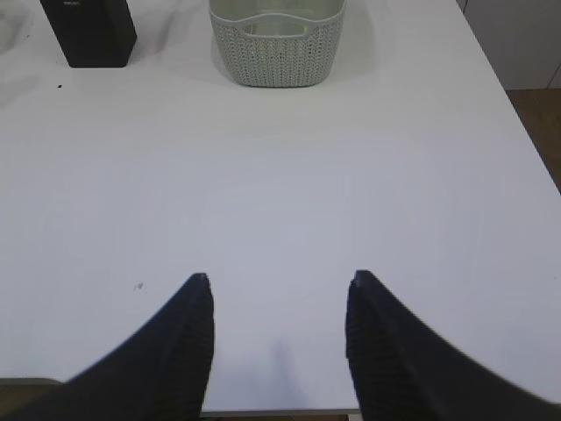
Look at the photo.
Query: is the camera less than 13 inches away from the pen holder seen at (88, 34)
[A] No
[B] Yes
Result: [A] No
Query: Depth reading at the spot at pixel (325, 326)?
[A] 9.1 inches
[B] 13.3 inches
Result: [B] 13.3 inches
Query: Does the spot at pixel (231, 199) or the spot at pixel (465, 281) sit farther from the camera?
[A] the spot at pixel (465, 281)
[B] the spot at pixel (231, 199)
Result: [B] the spot at pixel (231, 199)
